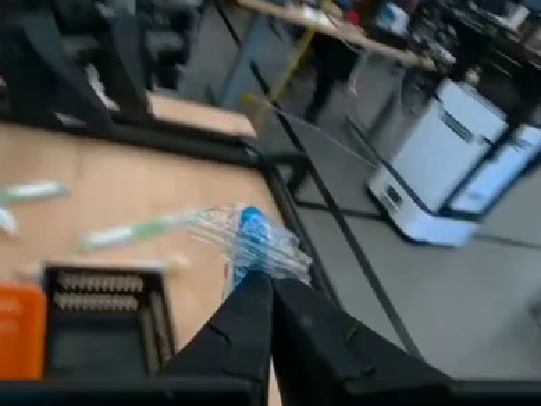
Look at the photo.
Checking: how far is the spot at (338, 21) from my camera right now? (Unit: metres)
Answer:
Around 2.43 m.
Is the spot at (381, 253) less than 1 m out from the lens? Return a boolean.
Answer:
False
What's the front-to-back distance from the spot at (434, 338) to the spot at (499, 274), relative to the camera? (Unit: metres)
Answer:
The spot at (499, 274) is farther by 0.72 m.
